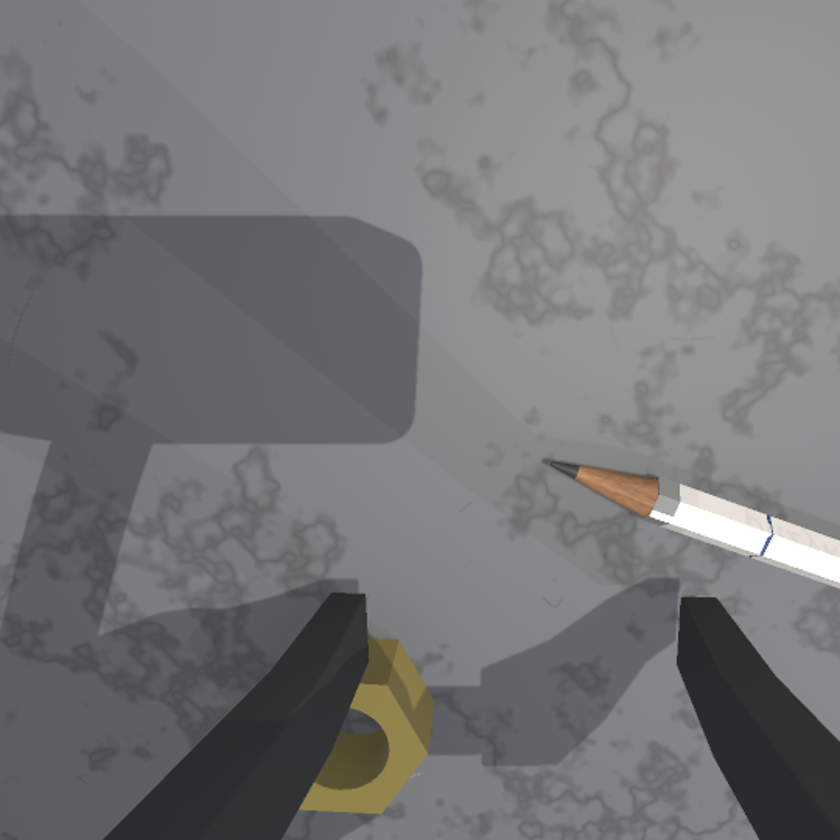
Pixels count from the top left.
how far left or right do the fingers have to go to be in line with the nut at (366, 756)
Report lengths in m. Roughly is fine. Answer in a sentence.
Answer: With respect to the gripper tips, the lateral displacement of the nut at (366, 756) is 0.04m left.
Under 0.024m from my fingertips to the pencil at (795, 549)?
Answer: nope
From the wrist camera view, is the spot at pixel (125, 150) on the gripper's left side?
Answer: yep
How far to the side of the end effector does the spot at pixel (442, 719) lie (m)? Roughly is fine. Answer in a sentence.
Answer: The TCP must translate sideways to align with the spot at pixel (442, 719), by 0.02m left.
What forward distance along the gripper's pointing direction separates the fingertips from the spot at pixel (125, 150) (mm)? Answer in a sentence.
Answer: The remaining forward travel before the fingers are even with the spot at pixel (125, 150) is 7mm.
